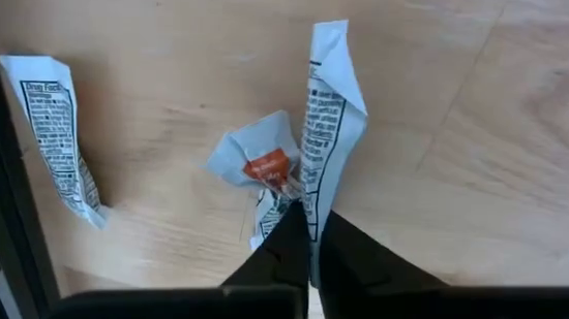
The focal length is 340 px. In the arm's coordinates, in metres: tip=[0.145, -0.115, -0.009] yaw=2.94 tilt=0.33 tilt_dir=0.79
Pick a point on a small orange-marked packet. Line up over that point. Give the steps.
Small orange-marked packet: at (277, 185)
Where the gripper would land: (305, 215)
Gap right in the image ≈ -0.008 m
Gap up in the image ≈ 0.018 m
Image right, in the arm's axes = (cos(yaw), sin(yaw)) = (cos(2.94), sin(2.94)) = (-0.980, 0.200)
Image up, in the arm's axes = (-sin(yaw), cos(yaw)) = (-0.200, -0.980)
Move = gap right · image right + gap up · image up = -0.008 · (-0.980, 0.200) + 0.018 · (-0.200, -0.980) = (0.004, -0.019) m
Goal = tip + move = (0.145, -0.115) + (0.004, -0.019) = (0.149, -0.134) m
Length of the move = √(0.004² + (-0.019)²) = 0.019 m
Lined up to begin with (within 0.02 m)? 0.019 < 0.02, so yes
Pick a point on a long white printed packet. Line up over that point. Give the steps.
Long white printed packet: at (333, 122)
Where the gripper would land: (305, 215)
Gap right in the image ≈ 0.006 m
Gap up in the image ≈ 0.041 m
Image right, in the arm's axes = (cos(yaw), sin(yaw)) = (cos(2.94), sin(2.94)) = (-0.980, 0.200)
Image up, in the arm's axes = (-sin(yaw), cos(yaw)) = (-0.200, -0.980)
Move = gap right · image right + gap up · image up = 0.006 · (-0.980, 0.200) + 0.041 · (-0.200, -0.980) = (-0.014, -0.039) m
Goal = tip + move = (0.145, -0.115) + (-0.014, -0.039) = (0.131, -0.154) m
Length of the move = √((-0.014)² + (-0.039)²) = 0.041 m
Lined up to begin with (within 0.02 m)? 0.041 ≥ 0.02, so no
